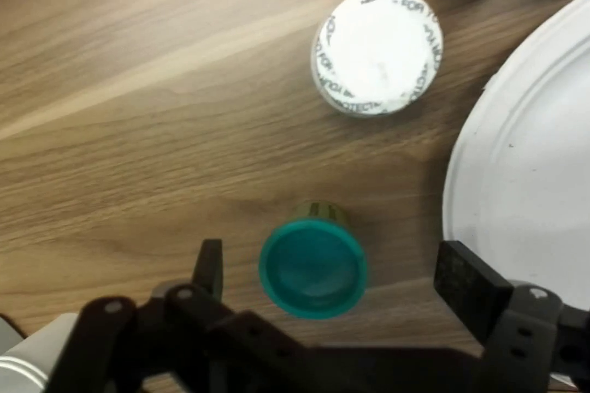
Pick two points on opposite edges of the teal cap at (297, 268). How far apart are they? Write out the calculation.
Actual span ~ 5.1 cm
Edges: (258, 268), (367, 268)
Span in the image = 367 - 258 = 109 px
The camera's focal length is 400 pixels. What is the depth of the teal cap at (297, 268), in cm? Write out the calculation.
Distance from the camera = focal length * actual span / span in the image = 400 * 5.1 / 109 = 18.7 cm
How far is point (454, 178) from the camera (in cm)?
19.4
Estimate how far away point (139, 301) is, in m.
0.280
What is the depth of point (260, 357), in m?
0.083
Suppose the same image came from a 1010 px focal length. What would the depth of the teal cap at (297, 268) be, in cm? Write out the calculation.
Distance from the camera = focal length * actual span / span in the image = 1010 * 5.1 / 109 = 47.3 cm
